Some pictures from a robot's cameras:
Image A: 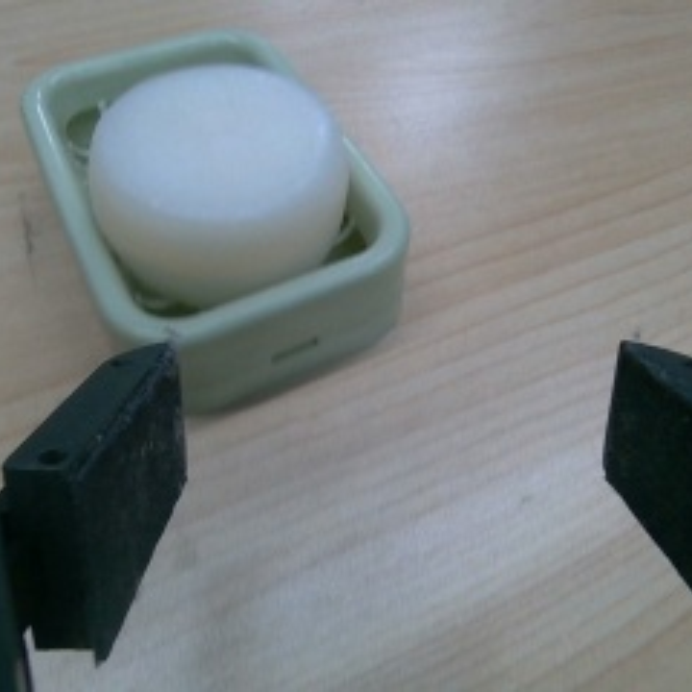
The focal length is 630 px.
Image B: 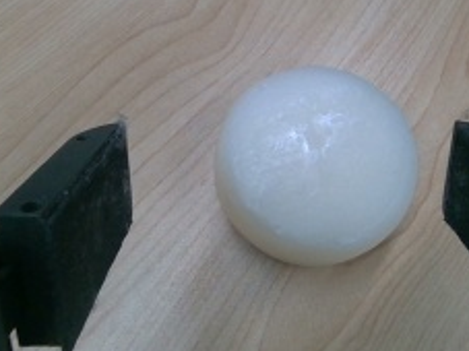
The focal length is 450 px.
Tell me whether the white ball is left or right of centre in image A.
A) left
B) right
A
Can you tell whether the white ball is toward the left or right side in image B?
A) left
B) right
B
